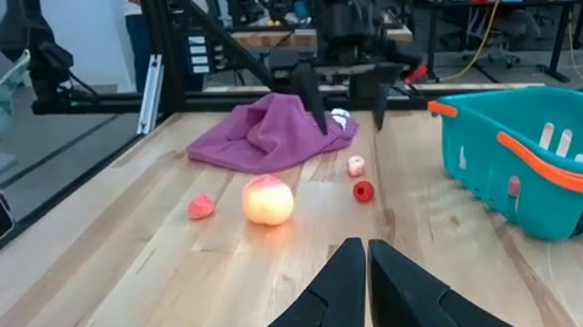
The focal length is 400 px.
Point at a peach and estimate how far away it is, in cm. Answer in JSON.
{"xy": [267, 194], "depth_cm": 39.0}
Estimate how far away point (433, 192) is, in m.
0.47
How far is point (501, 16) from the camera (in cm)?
449.4
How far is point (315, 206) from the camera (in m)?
0.44
